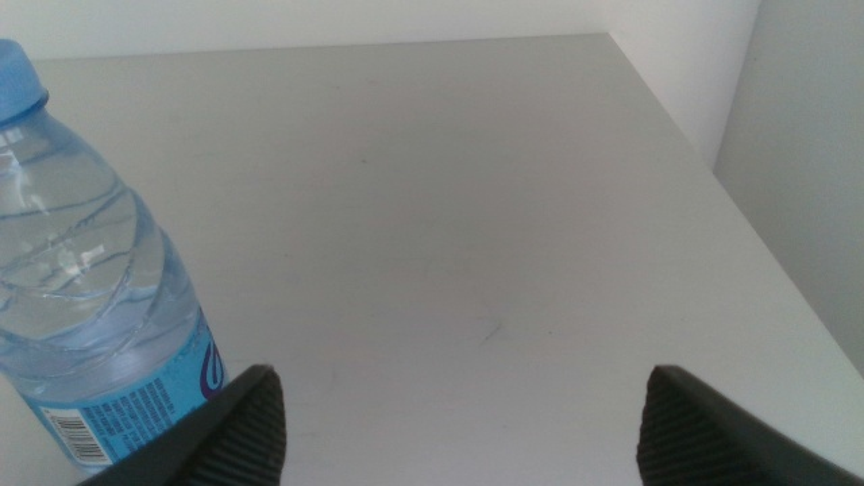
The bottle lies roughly 0.125 m from the fingertips.
